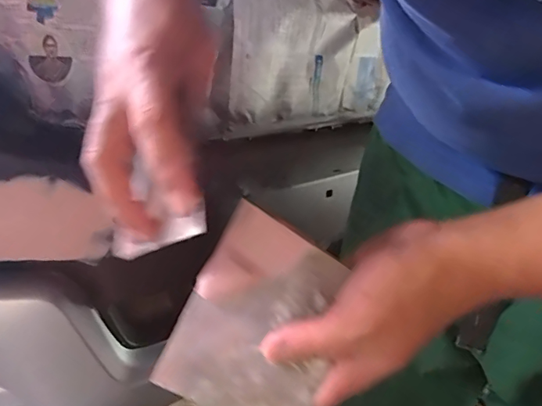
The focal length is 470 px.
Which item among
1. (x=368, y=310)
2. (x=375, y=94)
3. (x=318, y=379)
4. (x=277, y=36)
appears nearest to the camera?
(x=368, y=310)

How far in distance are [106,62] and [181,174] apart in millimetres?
98

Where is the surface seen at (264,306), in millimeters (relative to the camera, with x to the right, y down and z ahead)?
(-5, 62, 280)

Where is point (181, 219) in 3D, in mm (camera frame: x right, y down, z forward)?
(-46, 8, 235)

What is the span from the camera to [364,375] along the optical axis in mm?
254

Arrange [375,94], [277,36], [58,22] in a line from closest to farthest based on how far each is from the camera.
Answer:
[58,22] → [277,36] → [375,94]

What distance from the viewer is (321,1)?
74.3 cm

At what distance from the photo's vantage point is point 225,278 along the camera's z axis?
0.906 ft

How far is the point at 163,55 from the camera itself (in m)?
0.243

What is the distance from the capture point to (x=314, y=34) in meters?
0.732

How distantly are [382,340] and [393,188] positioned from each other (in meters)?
0.269

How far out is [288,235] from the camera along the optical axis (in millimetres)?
287

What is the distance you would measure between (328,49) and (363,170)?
0.309 metres

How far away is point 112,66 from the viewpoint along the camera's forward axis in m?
0.264

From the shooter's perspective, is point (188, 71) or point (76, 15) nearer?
point (188, 71)

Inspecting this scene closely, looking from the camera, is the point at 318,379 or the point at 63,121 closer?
the point at 318,379

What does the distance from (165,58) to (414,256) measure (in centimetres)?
16.5

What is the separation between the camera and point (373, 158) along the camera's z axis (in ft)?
1.728

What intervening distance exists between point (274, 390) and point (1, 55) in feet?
1.340

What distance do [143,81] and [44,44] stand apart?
0.278 meters

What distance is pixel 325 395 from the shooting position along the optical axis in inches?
10.50

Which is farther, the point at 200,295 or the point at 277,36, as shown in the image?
the point at 277,36

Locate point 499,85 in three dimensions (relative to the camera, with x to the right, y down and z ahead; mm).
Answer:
(133, -68, 290)
